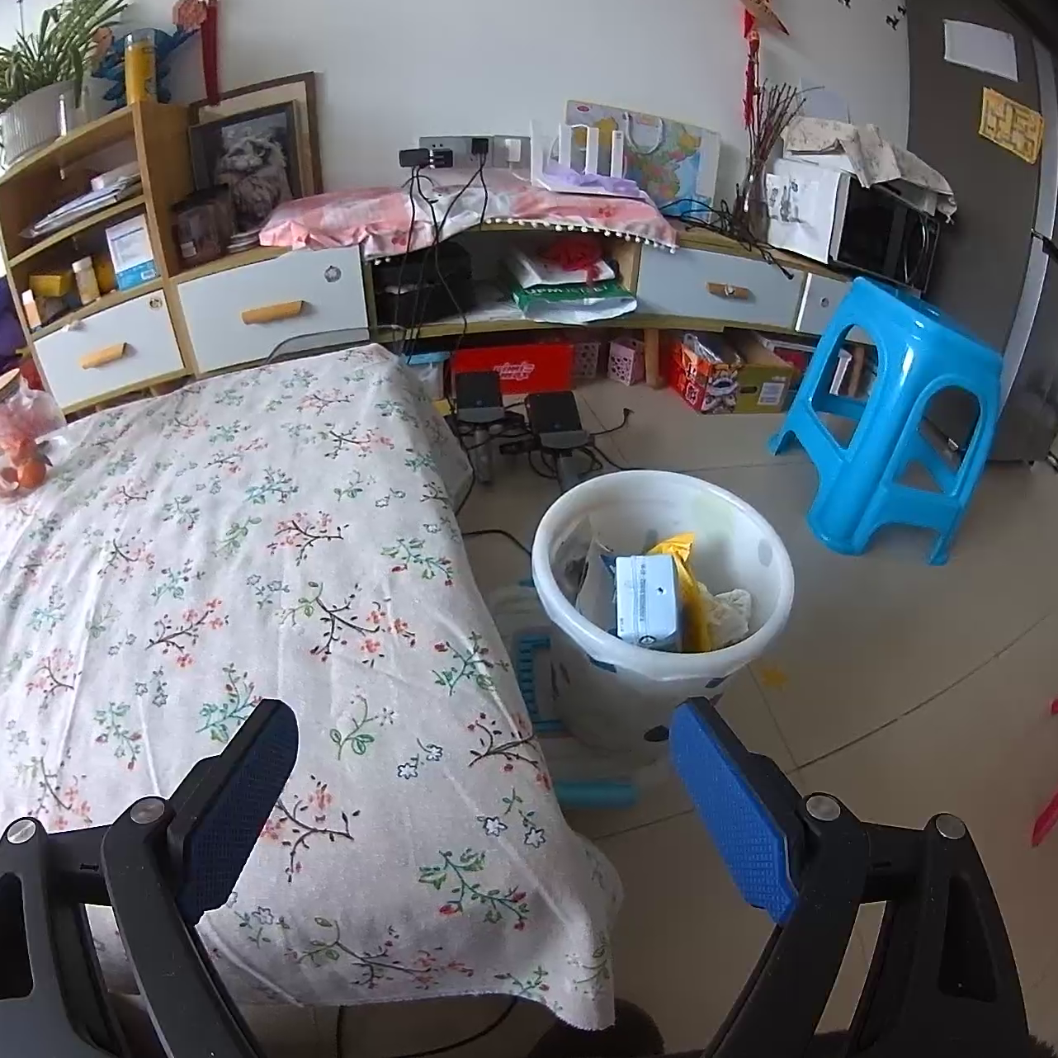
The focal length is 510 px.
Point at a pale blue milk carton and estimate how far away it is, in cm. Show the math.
Position in the image: (645, 601)
Opposite edges: (647, 554), (647, 649)
Size in pixels = 649 - 554 = 95 px
Physical size ≈ 5.5 cm
Depth = focal length · physical size / size in pixels = 510 · 5.5 / 95 = 29.5 cm
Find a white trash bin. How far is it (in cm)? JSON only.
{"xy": [656, 687], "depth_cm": 30.3}
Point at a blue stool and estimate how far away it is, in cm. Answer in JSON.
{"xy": [895, 415], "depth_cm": 60.7}
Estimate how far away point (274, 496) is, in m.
0.374
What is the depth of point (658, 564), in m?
0.286
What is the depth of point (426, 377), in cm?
105.5
